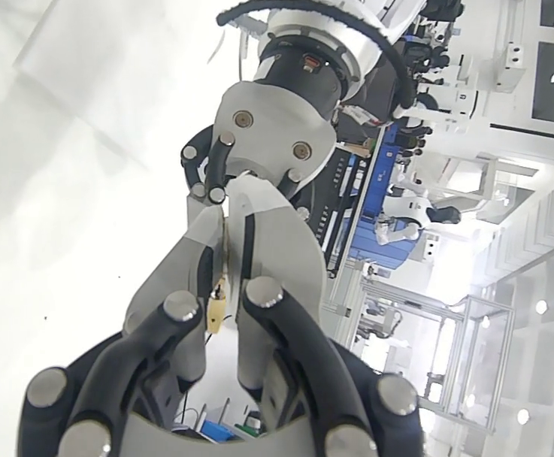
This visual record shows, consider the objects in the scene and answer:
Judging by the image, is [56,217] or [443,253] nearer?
[56,217]

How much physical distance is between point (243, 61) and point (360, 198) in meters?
2.372

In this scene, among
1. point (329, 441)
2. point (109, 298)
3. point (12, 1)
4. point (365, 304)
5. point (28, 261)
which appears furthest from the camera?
point (365, 304)

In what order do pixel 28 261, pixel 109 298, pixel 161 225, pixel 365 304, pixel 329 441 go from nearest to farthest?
pixel 329 441
pixel 28 261
pixel 109 298
pixel 161 225
pixel 365 304

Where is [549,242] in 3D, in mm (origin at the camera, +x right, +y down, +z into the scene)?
(3623, 179, 5387)

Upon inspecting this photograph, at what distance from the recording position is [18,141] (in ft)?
0.793

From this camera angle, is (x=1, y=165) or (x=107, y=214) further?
(x=107, y=214)

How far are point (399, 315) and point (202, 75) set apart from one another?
3.472 metres

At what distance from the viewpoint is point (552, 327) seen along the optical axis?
4895 millimetres

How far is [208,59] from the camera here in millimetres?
456

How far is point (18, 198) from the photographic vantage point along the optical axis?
0.255m

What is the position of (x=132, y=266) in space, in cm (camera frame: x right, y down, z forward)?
(-17.3, 4.8, 42.5)

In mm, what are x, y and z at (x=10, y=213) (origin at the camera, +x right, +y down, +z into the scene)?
(-210, -10, 252)

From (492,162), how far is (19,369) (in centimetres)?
668.1

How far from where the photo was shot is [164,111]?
401mm

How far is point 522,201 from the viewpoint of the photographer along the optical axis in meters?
6.116

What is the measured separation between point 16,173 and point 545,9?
7.708 metres

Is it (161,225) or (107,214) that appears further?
(161,225)

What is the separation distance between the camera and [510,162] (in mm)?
5896

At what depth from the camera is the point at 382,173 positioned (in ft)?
9.865

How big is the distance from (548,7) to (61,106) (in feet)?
25.229

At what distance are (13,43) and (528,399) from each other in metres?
6.033

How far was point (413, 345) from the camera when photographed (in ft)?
12.582
